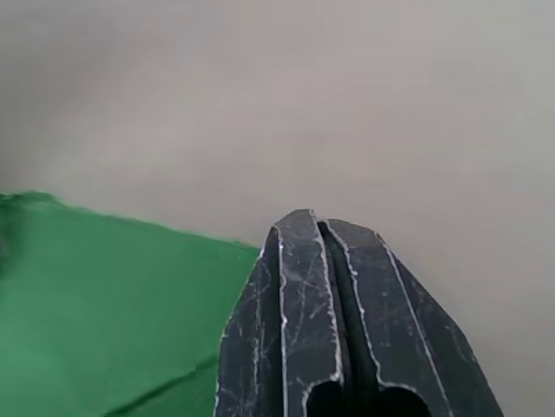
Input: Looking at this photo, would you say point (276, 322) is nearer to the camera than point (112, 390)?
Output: Yes.
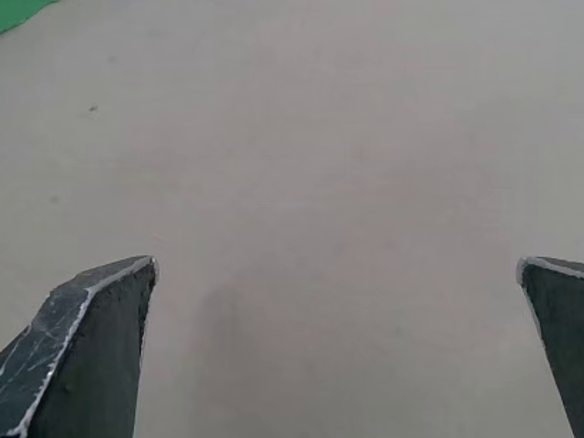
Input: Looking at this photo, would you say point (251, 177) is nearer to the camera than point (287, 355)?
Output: No.
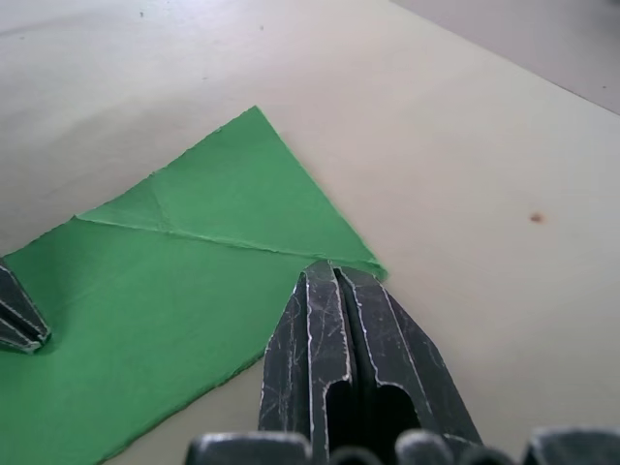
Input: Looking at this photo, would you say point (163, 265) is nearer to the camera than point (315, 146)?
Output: Yes.
